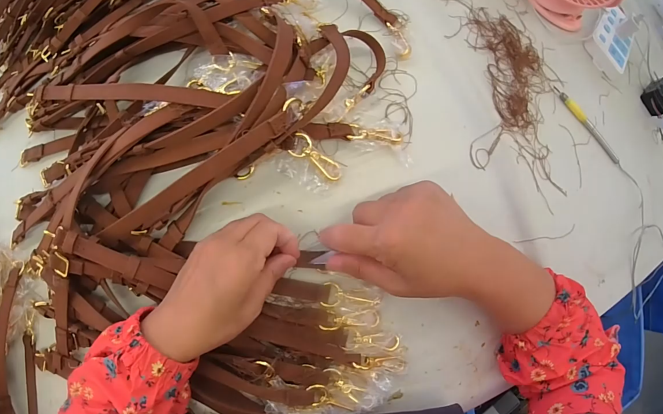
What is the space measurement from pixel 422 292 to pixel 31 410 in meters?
0.453

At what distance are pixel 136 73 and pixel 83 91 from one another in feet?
0.231

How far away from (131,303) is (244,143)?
0.629 ft

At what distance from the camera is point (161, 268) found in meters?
0.277

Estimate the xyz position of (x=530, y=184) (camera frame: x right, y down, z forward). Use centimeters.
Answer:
(21.5, -3.0, 33.6)

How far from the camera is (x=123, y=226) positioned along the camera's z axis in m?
0.275

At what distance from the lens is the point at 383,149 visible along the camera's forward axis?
0.333 m

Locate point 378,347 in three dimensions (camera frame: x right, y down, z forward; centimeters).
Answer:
(4.6, 12.4, 29.9)

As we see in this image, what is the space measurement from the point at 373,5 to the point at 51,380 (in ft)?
1.819

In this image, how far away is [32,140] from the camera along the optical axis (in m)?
0.309

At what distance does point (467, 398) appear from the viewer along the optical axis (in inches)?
12.05

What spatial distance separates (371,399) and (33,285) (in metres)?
0.374

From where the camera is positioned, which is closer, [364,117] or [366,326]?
[366,326]

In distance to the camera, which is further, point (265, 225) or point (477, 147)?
point (477, 147)

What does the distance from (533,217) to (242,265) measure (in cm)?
29.6

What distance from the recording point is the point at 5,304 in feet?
0.800

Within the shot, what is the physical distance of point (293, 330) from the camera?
0.292 m

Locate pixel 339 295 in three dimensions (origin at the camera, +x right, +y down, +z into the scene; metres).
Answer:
(0.008, 0.078, 0.307)

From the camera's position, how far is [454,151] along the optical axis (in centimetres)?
34.3

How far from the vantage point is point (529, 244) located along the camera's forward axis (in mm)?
330

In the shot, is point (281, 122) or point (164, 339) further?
point (281, 122)
